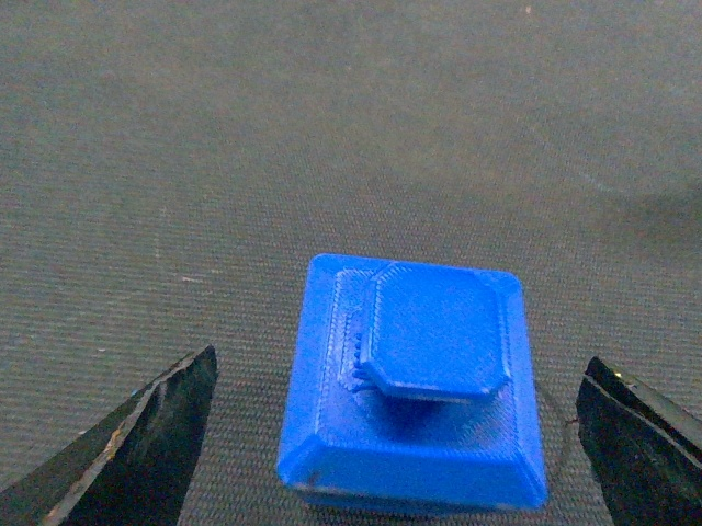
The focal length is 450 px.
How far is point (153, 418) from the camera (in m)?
0.078
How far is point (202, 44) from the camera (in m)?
0.260
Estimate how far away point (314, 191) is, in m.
0.200
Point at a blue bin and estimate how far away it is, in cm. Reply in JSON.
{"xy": [412, 415], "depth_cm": 7.4}
